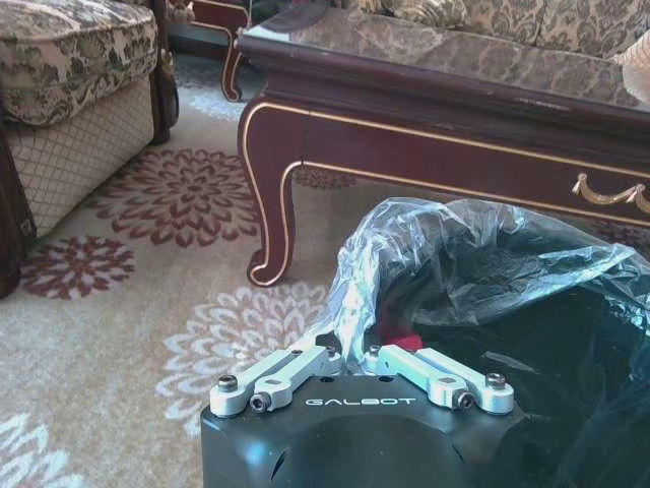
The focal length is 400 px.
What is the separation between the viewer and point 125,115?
3.559 ft

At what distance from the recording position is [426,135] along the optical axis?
0.68 metres

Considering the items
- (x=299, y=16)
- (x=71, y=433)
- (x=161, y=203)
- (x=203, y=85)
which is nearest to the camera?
(x=71, y=433)

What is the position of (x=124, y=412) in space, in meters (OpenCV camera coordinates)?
(-0.309, 0.250, 0.608)

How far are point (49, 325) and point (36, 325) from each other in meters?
0.02

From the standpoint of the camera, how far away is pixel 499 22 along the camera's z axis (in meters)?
2.01

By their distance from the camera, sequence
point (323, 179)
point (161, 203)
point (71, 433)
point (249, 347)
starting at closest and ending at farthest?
point (71, 433) < point (249, 347) < point (161, 203) < point (323, 179)

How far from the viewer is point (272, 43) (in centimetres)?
58.1

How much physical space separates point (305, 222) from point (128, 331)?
0.55 meters

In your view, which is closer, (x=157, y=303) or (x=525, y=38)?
(x=157, y=303)

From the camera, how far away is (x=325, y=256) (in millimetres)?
1015

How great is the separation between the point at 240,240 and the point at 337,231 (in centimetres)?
27.4

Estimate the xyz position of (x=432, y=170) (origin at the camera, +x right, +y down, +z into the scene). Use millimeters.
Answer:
(189, -140, 711)

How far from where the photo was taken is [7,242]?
0.71 metres

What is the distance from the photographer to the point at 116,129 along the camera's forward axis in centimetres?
105.0

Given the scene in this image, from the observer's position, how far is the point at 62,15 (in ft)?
2.49

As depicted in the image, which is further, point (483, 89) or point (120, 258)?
point (120, 258)

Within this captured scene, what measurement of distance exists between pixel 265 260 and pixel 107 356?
34.0cm

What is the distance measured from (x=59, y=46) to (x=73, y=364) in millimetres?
557

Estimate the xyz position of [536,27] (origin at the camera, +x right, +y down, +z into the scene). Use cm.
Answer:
(107.6, -112.9, 202.2)

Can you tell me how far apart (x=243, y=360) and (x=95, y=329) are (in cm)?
27.3

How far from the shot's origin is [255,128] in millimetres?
687

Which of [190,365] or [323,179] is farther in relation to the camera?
[323,179]
